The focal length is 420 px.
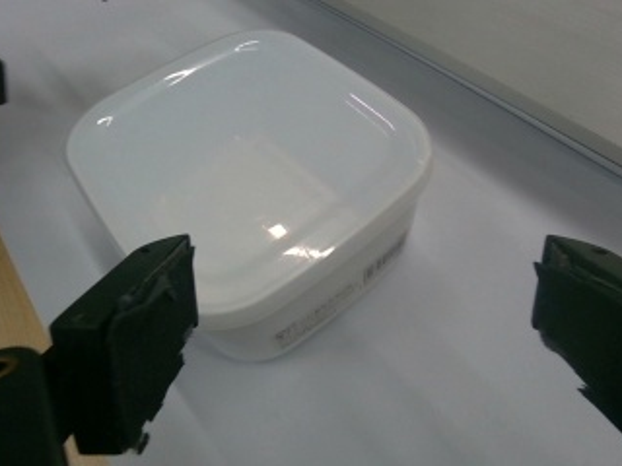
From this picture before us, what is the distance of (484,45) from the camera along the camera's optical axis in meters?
0.25

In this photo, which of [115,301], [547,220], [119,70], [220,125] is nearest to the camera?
[115,301]

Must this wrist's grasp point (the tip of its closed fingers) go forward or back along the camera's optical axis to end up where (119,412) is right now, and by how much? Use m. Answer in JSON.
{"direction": "back", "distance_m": 0.045}

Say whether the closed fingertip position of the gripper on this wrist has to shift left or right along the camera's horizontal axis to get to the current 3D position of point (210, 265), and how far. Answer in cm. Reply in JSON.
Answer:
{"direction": "left", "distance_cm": 4.5}

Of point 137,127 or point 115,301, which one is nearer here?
point 115,301

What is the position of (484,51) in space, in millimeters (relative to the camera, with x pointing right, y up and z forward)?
(105, 110, 249)

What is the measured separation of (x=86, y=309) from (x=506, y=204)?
0.19m

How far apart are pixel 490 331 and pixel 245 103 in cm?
13.9

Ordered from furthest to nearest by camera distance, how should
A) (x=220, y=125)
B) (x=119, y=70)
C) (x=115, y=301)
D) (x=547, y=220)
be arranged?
(x=119, y=70) > (x=547, y=220) > (x=220, y=125) > (x=115, y=301)

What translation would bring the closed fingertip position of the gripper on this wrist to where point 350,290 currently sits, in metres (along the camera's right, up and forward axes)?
(0.004, -0.019, 0.074)

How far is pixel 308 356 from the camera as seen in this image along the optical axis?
179mm

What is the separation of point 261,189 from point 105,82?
0.21 metres

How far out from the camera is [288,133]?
0.16m

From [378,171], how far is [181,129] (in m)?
0.08

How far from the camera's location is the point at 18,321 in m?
0.20

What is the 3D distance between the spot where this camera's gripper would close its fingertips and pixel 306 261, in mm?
25

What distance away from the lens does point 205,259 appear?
0.449ft

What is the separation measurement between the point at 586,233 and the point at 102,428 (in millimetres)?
207

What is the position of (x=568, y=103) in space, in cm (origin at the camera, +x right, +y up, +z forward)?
(13.7, 6.9, 21.8)

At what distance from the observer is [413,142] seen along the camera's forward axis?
5.95 inches

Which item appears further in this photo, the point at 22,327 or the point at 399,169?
the point at 22,327

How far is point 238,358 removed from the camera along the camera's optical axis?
0.18 m

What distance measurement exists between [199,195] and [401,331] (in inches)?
3.94

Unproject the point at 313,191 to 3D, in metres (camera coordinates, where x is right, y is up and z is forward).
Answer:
(0.001, 0.014, 0.145)

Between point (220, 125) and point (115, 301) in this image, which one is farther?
point (220, 125)

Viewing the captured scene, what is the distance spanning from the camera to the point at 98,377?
65 millimetres

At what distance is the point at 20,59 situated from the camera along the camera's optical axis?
321 millimetres
